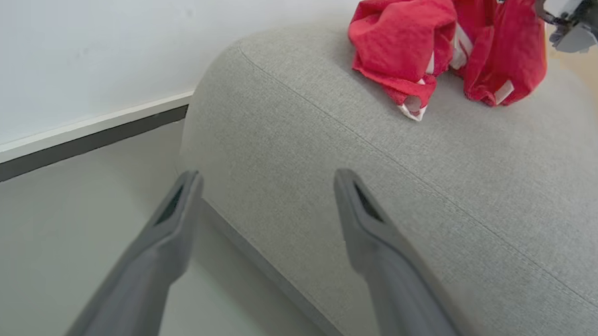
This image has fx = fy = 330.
Please give distance of pixel column 82, row 219 from pixel column 139, row 7. Use millimetres. No need to be exact.
Roughly 361 millimetres
What's the depth to pixel column 139, row 7 in millimetres? No need to be exact.
Roughly 498 millimetres
please estimate depth for pixel column 431, row 112
Use millimetres. No need to be exact.
Roughly 381 millimetres
Which is nearest the camera out of pixel column 118, row 138 and pixel column 581, row 282?
Pixel column 581, row 282
How far are pixel column 431, row 112 and pixel column 546, row 214 from each other in millimetres? No need to be exact.
Roughly 145 millimetres
